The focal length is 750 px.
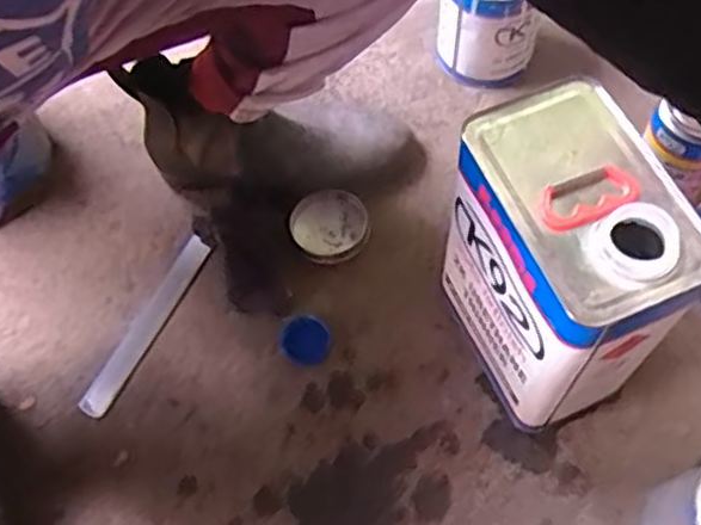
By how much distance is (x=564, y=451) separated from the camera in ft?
2.103

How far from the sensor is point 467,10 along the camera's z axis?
0.738m

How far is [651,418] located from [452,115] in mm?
369

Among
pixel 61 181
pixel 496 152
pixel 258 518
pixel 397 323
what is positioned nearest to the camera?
pixel 496 152

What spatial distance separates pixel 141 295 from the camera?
2.432ft

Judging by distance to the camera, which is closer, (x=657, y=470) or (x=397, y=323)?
(x=657, y=470)

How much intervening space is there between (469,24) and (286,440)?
44.5 centimetres

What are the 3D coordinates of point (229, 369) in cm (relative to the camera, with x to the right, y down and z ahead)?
(-11.1, 9.9, 69.2)

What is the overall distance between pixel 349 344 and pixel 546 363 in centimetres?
23.0

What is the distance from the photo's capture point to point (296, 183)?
2.452 feet

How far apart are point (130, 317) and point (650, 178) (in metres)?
0.488

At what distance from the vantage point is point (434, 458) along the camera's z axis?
2.121 ft

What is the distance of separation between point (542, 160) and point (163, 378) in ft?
1.323

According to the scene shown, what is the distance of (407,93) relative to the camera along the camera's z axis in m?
0.831

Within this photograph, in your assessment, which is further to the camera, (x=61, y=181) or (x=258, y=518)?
(x=61, y=181)

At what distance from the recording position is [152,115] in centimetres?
69.5

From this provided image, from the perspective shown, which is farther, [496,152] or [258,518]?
[258,518]

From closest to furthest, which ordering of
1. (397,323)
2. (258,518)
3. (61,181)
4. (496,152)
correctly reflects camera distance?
1. (496,152)
2. (258,518)
3. (397,323)
4. (61,181)

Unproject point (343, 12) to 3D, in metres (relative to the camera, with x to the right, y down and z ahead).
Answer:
(-0.005, -0.165, 0.494)

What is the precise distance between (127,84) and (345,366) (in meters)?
0.321

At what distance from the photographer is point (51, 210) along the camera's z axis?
31.31 inches

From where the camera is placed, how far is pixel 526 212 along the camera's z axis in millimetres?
469

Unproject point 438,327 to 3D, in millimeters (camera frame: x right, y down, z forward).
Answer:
(83, 61, 702)
